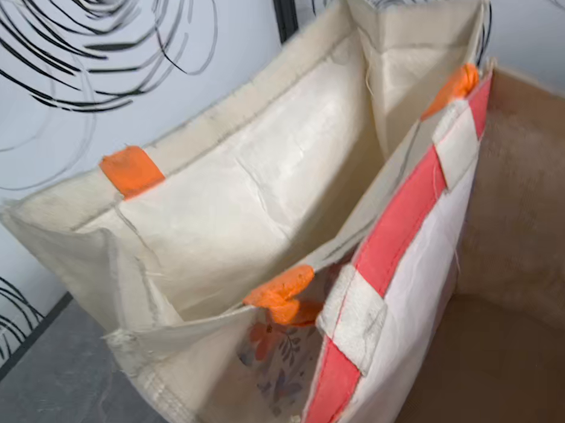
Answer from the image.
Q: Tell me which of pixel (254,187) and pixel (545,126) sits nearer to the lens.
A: Pixel (545,126).
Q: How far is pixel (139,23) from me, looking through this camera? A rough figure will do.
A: 59 centimetres.
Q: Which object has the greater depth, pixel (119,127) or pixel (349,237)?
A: Pixel (119,127).
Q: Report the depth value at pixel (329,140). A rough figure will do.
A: 38 centimetres.
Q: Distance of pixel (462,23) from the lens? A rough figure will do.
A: 31 centimetres.
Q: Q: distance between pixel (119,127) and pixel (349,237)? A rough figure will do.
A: 45 centimetres.
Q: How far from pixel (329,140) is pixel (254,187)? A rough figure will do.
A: 8 centimetres.
